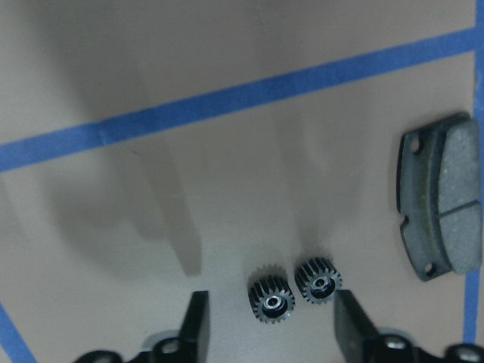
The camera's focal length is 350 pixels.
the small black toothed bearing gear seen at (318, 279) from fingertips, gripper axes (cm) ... 2.5 right, then 0.7 up, then 1.8 forward
